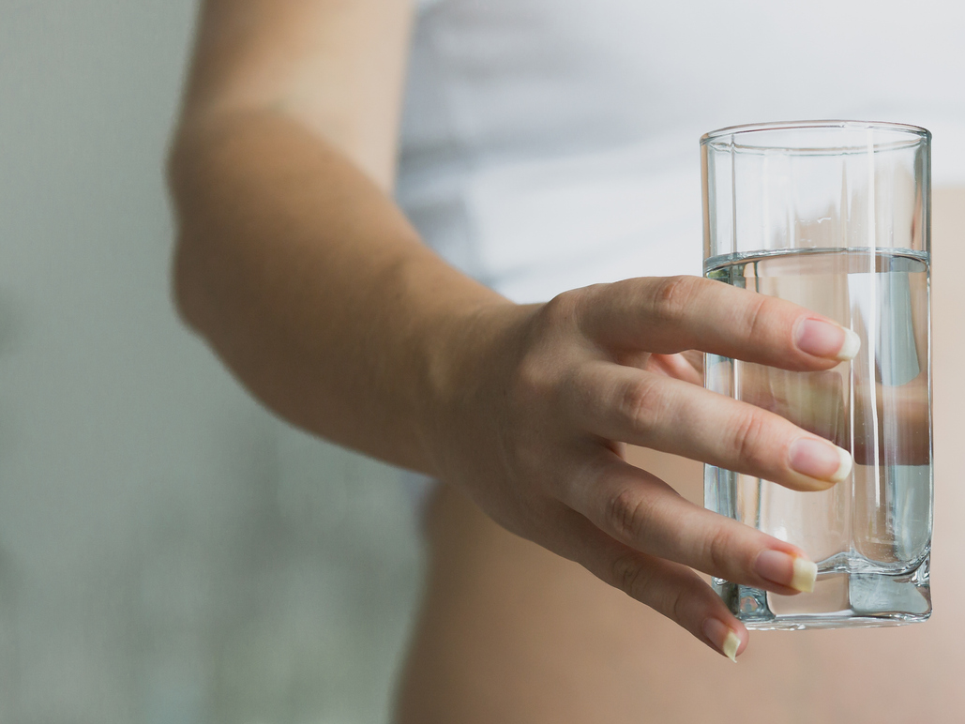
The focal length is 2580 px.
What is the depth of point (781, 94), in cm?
101.9
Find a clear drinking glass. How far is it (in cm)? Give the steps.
Position in the image: (866, 403)
Endpoints: (814, 121), (853, 622)
Apparent size = sqrt((853 - 814)**2 + (622 - 121)**2) = 503 px
Actual size ~ 13.8 cm
Distance from the camera = focal length * actual size / apparent size = 2580 * 13.8 / 503 = 70.8 cm
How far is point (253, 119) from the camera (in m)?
0.832
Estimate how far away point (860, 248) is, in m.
0.710
